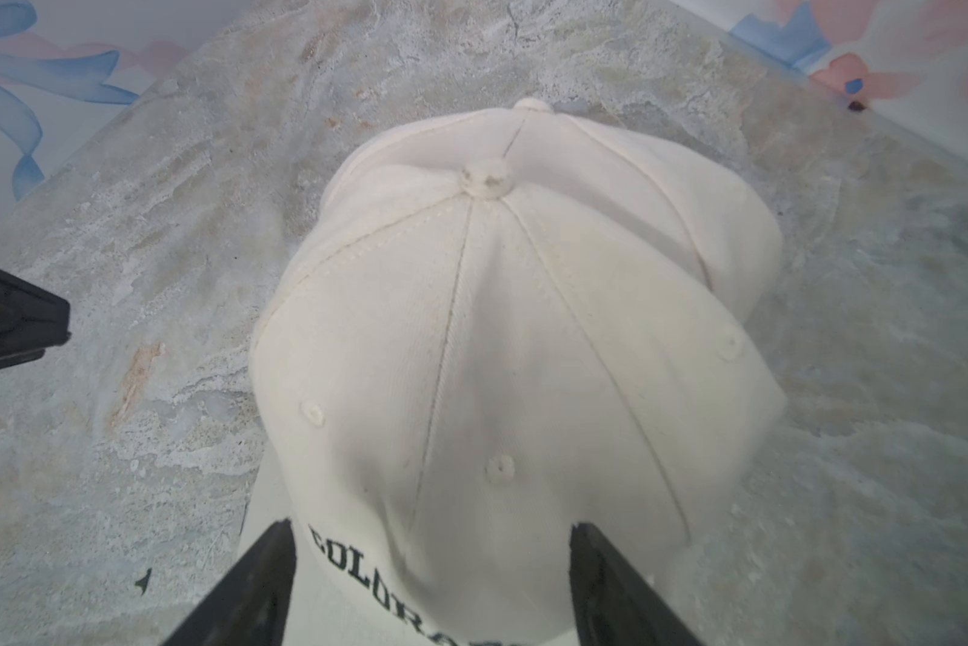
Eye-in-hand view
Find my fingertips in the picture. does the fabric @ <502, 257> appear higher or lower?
The fabric @ <502, 257> is higher in the picture.
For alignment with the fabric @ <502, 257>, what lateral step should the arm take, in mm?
That's 17 mm to the right.
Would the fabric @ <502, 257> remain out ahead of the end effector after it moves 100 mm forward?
No.
